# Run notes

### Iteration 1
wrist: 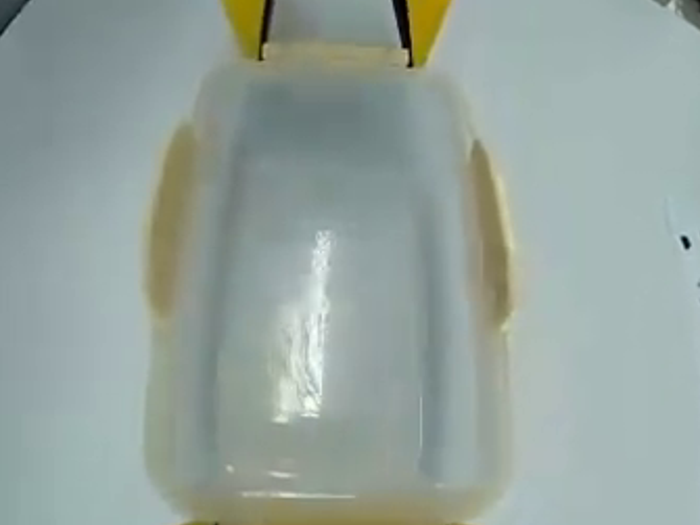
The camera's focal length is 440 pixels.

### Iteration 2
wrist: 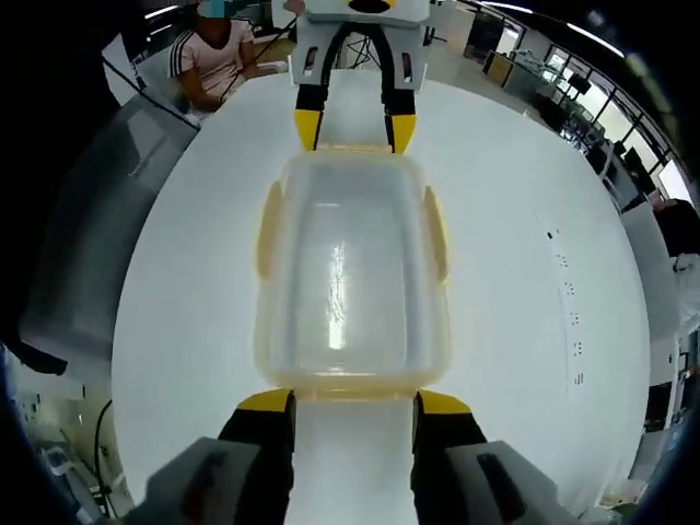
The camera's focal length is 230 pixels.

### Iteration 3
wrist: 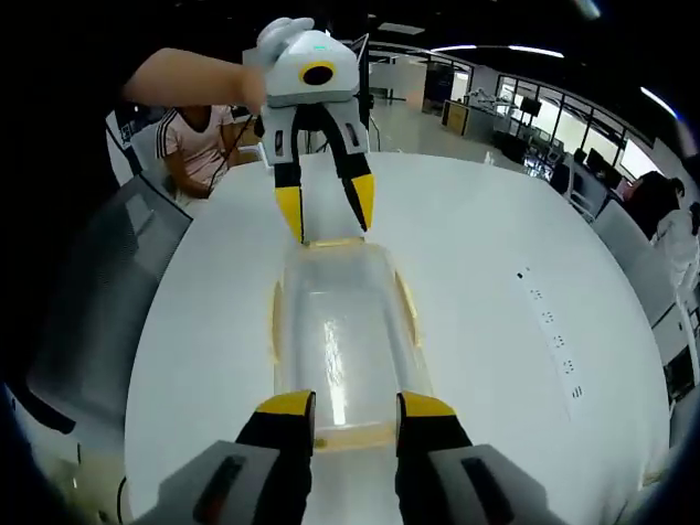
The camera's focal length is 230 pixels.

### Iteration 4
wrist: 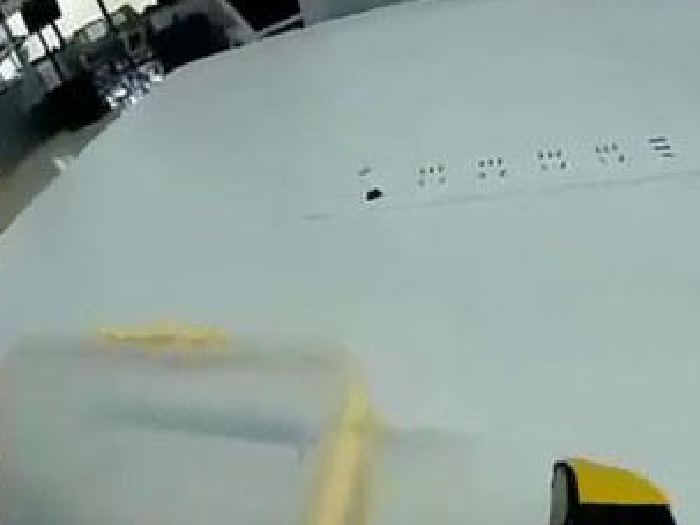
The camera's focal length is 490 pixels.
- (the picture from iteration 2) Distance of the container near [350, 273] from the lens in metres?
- 0.203 metres
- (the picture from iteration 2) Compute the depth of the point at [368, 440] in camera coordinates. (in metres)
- 0.155 metres
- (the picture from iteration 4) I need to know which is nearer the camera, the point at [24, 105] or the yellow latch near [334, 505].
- the yellow latch near [334, 505]
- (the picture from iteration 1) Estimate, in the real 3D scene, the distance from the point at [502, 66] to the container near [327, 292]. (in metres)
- 0.233 metres
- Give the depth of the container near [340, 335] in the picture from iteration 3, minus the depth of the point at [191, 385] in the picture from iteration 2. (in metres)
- 0.082 metres
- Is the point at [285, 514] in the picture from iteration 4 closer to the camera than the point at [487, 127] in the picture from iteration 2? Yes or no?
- yes
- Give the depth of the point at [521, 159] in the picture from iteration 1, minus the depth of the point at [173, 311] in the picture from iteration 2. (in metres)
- 0.082 metres
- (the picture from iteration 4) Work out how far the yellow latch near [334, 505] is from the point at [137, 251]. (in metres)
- 0.278 metres
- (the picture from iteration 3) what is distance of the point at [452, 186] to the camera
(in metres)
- 0.500 metres
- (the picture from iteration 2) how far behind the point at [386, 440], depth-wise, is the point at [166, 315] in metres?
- 0.025 metres
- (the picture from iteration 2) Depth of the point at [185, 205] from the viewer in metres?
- 0.229 metres
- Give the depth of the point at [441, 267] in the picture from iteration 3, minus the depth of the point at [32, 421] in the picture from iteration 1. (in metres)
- 0.151 metres
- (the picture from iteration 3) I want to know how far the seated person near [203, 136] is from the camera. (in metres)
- 0.755 metres
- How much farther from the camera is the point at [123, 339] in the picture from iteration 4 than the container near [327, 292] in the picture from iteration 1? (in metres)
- 0.080 metres
